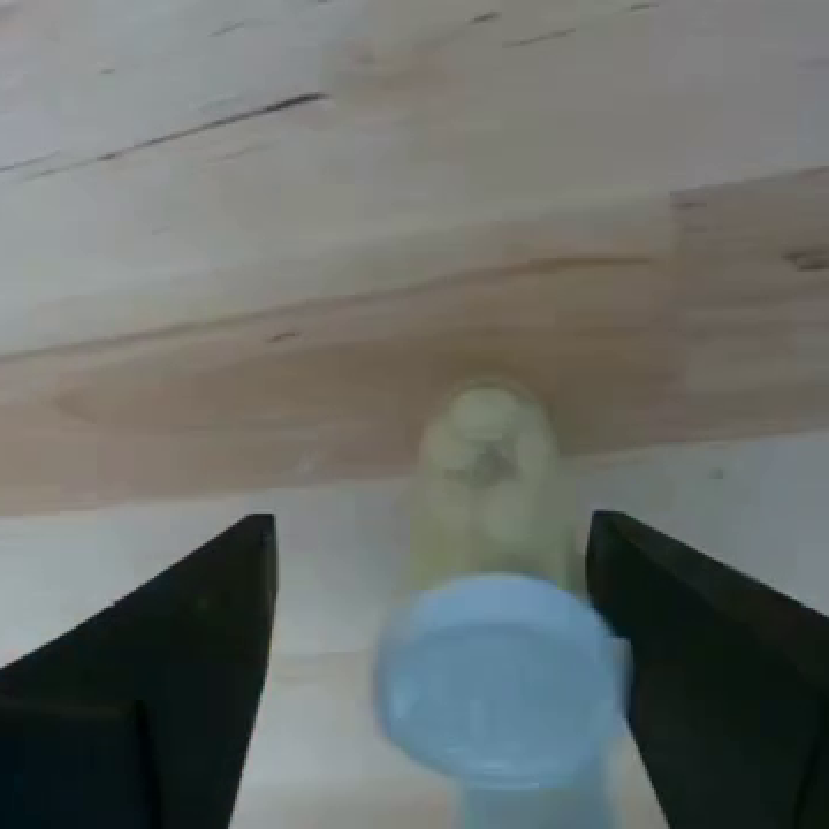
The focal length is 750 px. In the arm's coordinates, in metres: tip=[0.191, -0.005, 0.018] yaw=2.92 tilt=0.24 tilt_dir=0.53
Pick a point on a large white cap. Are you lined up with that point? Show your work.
Large white cap: pixel (500, 659)
Spot straight below the gripper: (420, 543)
Offset right in the image ~ 0.011 m
Offset up in the image ~ 0.004 m
Image right, in the arm's axes = (cos(yaw), sin(yaw)) = (cos(2.92), sin(2.92)) = (-0.976, 0.220)
Image up, in the arm's axes = (-sin(yaw), cos(yaw)) = (-0.220, -0.976)
Move = offset right * image right + offset up * image up = 0.011 * (-0.976, 0.220) + 0.004 * (-0.220, -0.976) = (-0.012, -0.001) m
New position = tip + move = (0.191, -0.005) + (-0.012, -0.001) = (0.179, -0.006) m
Distance to move = sqrt((-0.012)**2 + (-0.001)**2) = 0.012 m
Lined up (within 0.02 m)? 0.012 < 0.02, so yes
